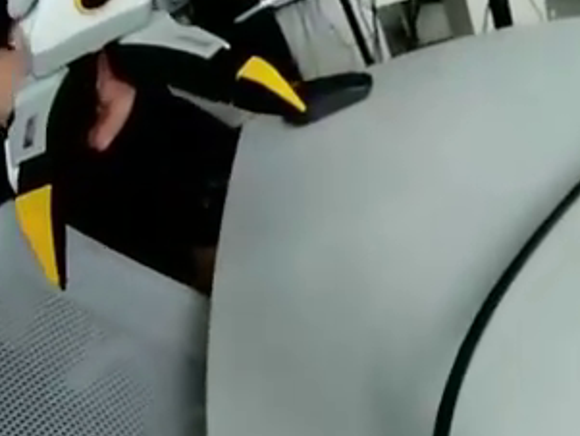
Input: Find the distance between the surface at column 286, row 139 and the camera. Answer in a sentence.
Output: I'd estimate 0.421m.
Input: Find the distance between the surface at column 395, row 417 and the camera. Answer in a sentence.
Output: I'd estimate 0.147m.
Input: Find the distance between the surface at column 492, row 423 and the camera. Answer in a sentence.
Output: I'd estimate 0.124m.
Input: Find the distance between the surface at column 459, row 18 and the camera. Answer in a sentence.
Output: I'd estimate 1.679m.
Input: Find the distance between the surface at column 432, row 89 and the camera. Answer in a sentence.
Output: I'd estimate 0.371m.
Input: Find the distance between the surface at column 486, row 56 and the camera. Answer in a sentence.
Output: I'd estimate 0.394m.
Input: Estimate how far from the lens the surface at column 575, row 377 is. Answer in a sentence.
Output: I'd estimate 0.119m.
